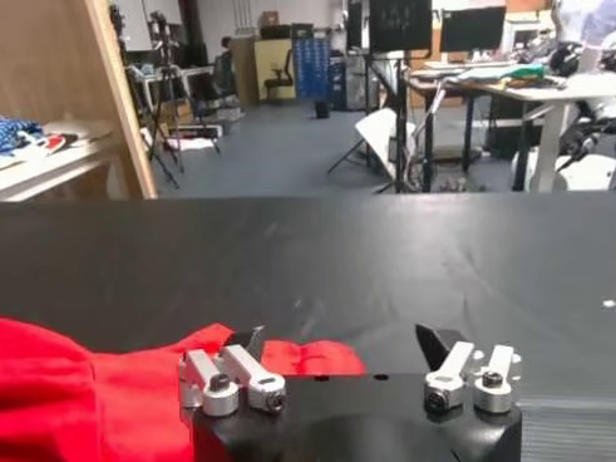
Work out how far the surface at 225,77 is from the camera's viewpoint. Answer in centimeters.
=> approx. 581.9cm
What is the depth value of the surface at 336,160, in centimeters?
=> approx. 372.3cm
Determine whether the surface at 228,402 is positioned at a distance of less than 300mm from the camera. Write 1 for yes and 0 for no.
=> 1
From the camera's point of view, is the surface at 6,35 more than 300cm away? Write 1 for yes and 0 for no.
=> 0
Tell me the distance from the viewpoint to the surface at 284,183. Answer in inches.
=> approx. 127.9in
